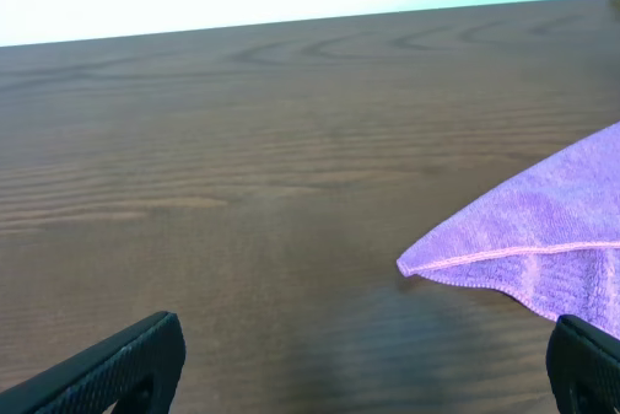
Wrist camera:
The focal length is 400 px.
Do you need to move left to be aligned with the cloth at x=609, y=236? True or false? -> false
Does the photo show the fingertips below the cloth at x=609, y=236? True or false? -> true
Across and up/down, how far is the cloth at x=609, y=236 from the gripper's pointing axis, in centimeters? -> 18.0 centimeters right and 8.2 centimeters down
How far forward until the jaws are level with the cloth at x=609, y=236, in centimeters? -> 17.4 centimeters
